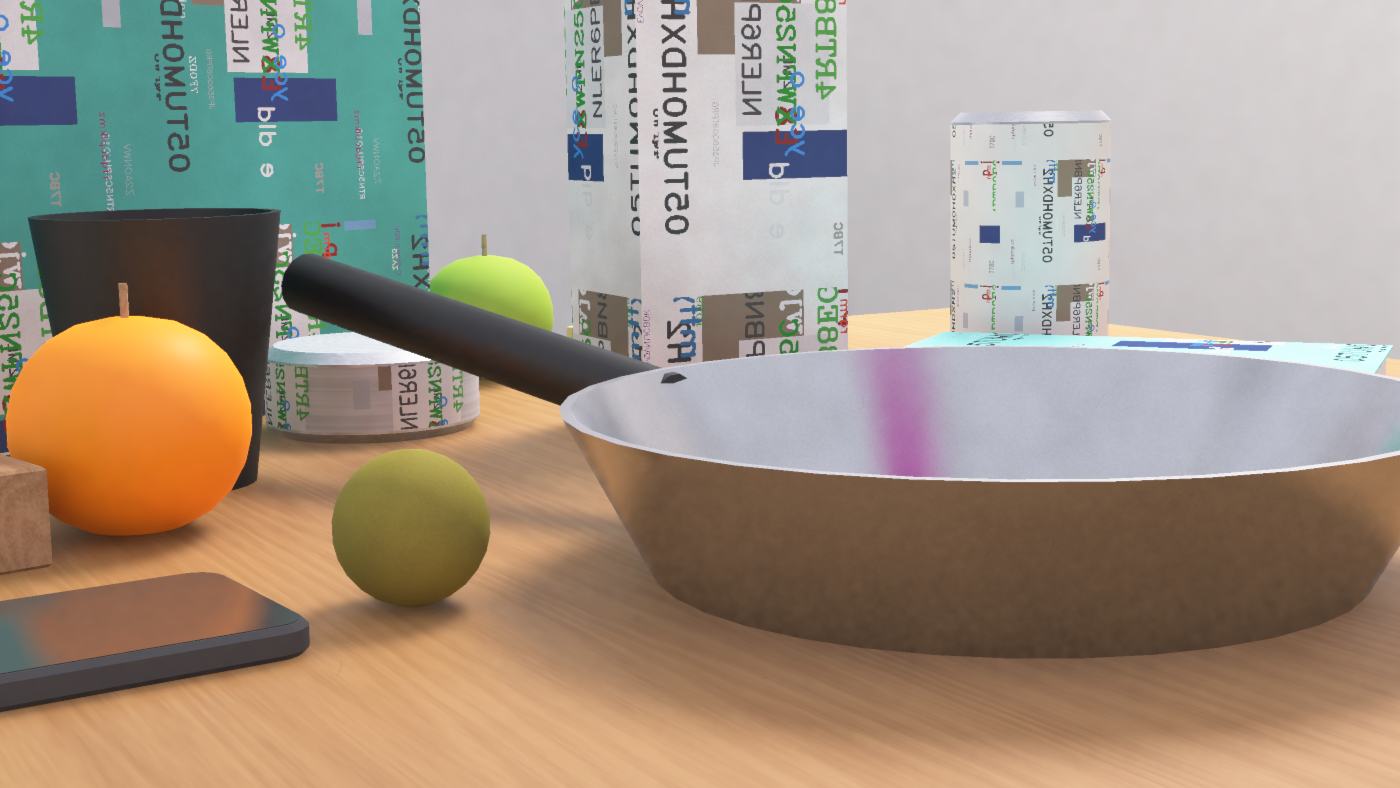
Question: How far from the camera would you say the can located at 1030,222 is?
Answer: ~77 centimetres

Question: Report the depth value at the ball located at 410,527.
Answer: ~46 centimetres

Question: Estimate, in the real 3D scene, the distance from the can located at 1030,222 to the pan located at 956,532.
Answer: ~38 centimetres

